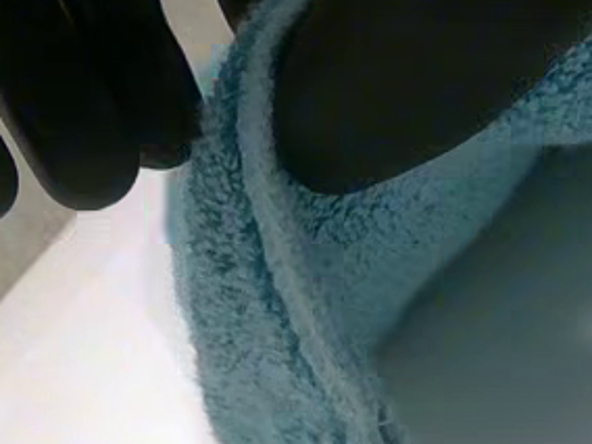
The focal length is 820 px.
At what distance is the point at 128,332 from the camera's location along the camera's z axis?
0.44 m

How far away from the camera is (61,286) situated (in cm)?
57.1

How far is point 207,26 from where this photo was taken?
0.66m

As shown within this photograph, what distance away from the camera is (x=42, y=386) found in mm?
471

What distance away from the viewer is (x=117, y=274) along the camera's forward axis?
1.685 ft

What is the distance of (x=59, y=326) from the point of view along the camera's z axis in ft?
1.71

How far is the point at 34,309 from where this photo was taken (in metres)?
0.58
